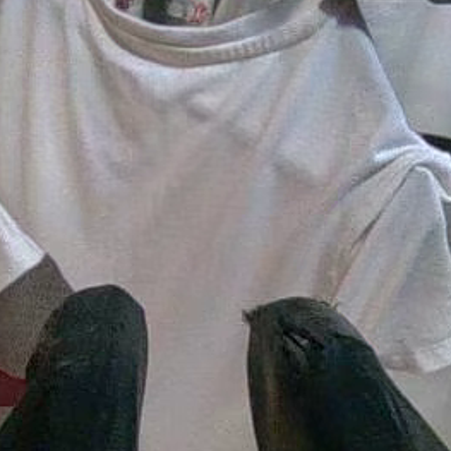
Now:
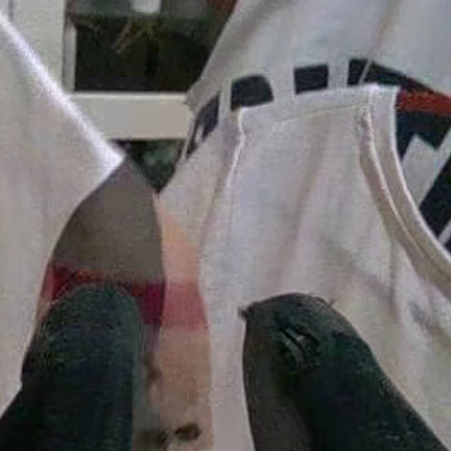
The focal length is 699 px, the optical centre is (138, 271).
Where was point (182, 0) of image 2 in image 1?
hidden
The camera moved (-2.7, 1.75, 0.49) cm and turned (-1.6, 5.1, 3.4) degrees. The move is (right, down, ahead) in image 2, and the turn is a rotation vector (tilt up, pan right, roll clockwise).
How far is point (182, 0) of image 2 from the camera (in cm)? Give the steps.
In image 1: hidden, so can't triangulate
Estimated depth ~ 90.8 cm
